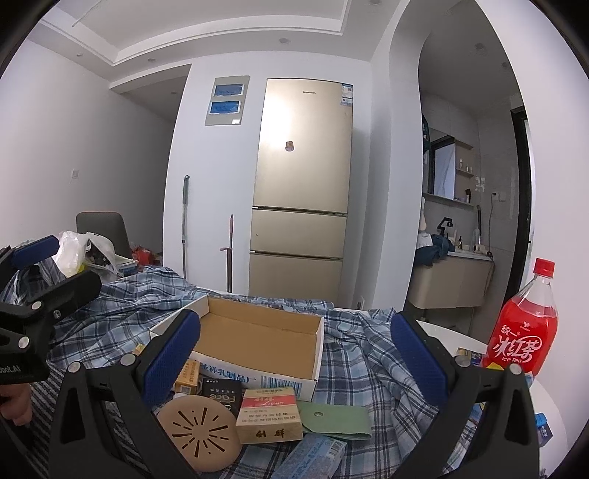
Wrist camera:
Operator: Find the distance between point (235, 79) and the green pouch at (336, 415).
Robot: 2.20 m
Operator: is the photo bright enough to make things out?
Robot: yes, it's evenly lit and most things are easy to make out.
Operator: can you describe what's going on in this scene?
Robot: a gripper is reaching over a cloth-covered table with an open cardboard box, a round tan object with slots and several small packages on it. a red bottle stands off to the right. behind the table there's a tall fridge against a white wall, with a sink area through an archway.
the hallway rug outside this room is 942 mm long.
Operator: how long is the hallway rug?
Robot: the hallway rug is 942 mm long.
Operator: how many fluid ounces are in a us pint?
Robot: 16 fluid ounces
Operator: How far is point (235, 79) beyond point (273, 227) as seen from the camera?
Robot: 0.32 m
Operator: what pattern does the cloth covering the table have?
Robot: a plaid check pattern
